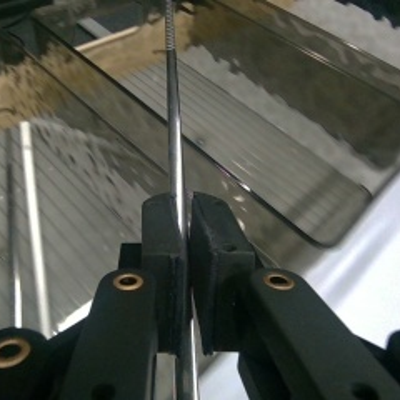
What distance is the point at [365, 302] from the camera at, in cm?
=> 25.5 cm
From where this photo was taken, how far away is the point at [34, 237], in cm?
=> 22.5 cm
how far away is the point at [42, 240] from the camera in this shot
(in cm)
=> 22.6 cm
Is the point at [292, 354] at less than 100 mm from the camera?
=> yes
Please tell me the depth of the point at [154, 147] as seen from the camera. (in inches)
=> 8.9 in
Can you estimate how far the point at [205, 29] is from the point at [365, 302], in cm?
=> 29.0 cm
